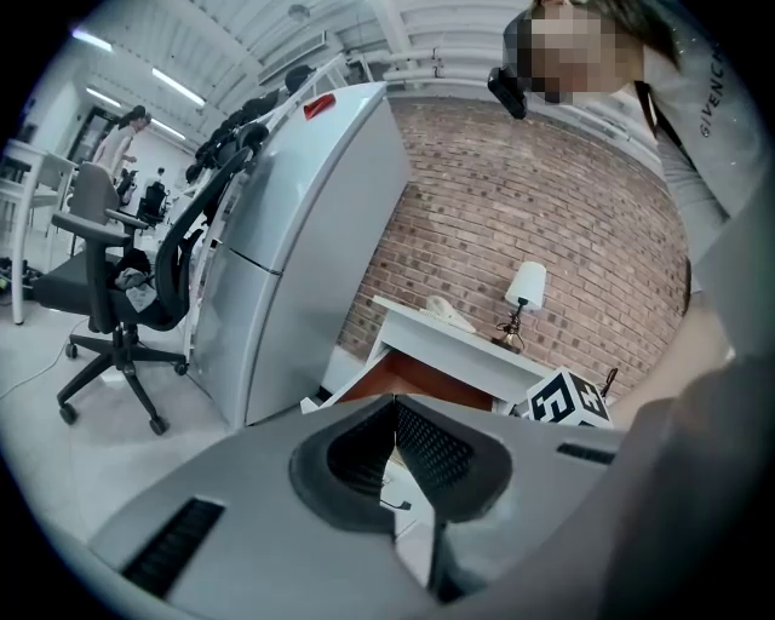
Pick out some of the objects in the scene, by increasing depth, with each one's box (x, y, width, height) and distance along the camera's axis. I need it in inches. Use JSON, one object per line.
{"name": "white desk with drawer", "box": [321, 297, 231, 287], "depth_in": 11.8}
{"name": "white table", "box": [323, 297, 229, 118], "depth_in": 12.0}
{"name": "white refrigerator", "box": [193, 82, 218, 347], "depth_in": 20.6}
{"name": "white table lamp", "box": [492, 262, 54, 90], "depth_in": 24.6}
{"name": "white telephone", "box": [420, 295, 56, 38], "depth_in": 26.7}

